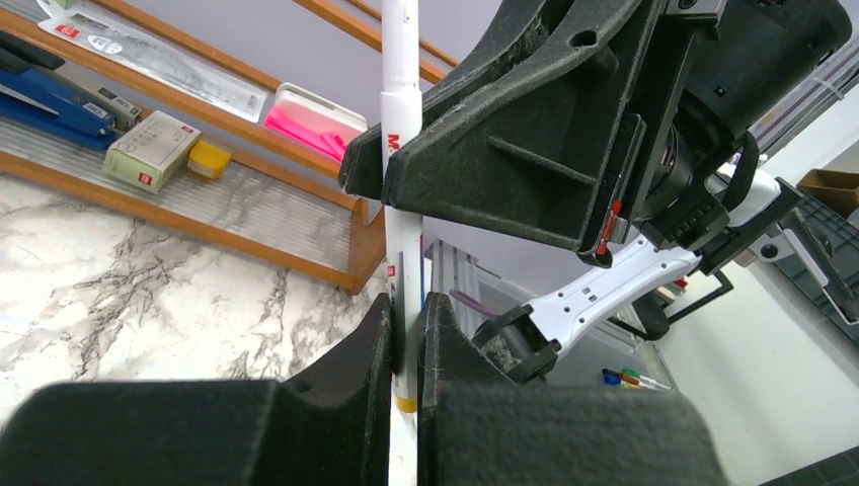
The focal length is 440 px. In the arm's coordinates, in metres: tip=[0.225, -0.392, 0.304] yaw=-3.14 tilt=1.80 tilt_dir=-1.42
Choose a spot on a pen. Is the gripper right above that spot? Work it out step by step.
Pen: at (401, 131)
Going straight down, the gripper lands at: (412, 302)
Gap right in the picture ≈ -0.033 m
Gap up in the picture ≈ -0.005 m (measured in the arm's xy plane; from this camera angle, the point appears above the landing spot)
Picture right, in the arm's axes = (cos(yaw), sin(yaw)) = (cos(-3.14), sin(-3.14)) = (-1.000, -0.002)
Picture up, in the arm's axes = (-sin(yaw), cos(yaw)) = (0.002, -1.000)
Move = gap right * picture right + gap up * picture up = -0.033 * (-1.000, -0.002) + (-0.005) * (0.002, -1.000) = (0.033, 0.005) m
New position = tip + move = (0.225, -0.392) + (0.033, 0.005) = (0.258, -0.387) m
Length of the move = sqrt(0.033^2 + 0.005^2) = 0.033 m
Lined up (within 0.02 m)? 0.033 >= 0.02, so no
